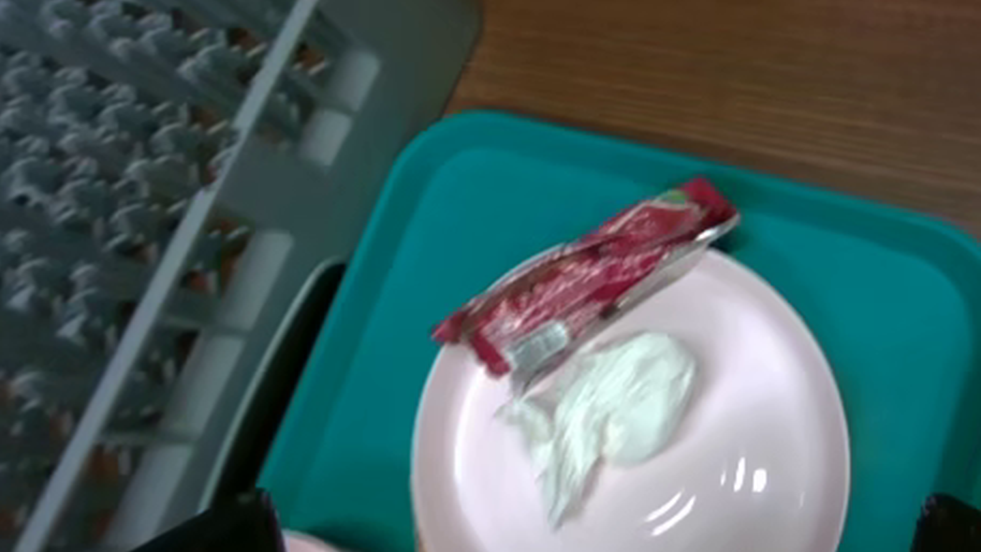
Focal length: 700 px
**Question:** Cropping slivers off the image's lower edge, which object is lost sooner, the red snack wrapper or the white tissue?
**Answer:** The white tissue

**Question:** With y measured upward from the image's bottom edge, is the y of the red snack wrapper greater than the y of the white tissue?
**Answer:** Yes

